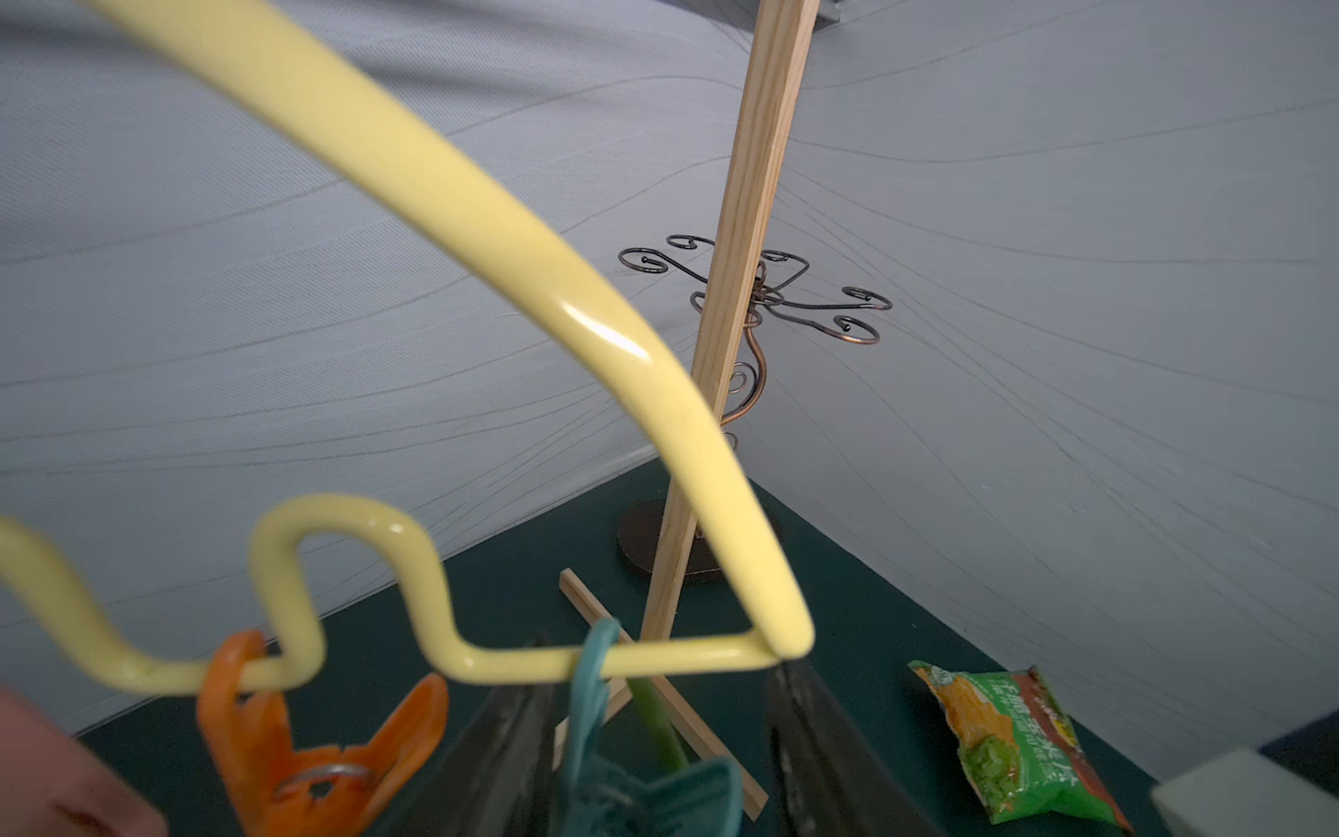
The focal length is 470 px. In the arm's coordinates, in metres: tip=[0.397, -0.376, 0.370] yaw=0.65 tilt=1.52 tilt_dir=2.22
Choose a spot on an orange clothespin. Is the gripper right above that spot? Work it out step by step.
Orange clothespin: pixel (267, 774)
Where the gripper would land: (662, 670)
Offset right in the image ≈ -0.074 m
Offset up in the image ≈ -0.013 m
Image right, in the arm's axes = (cos(yaw), sin(yaw)) = (cos(0.65), sin(0.65)) = (0.796, 0.605)
Image up, in the arm's axes = (-sin(yaw), cos(yaw)) = (-0.605, 0.796)
Move = offset right × image right + offset up × image up = -0.074 × (0.796, 0.605) + (-0.013) × (-0.605, 0.796) = (-0.051, -0.055) m
Target = tip + move = (0.397, -0.376) + (-0.051, -0.055) = (0.346, -0.431) m
Distance to move = √((-0.051)² + (-0.055)²) = 0.075 m
Lined up (within 0.02 m)? 0.075 ≥ 0.02, so no
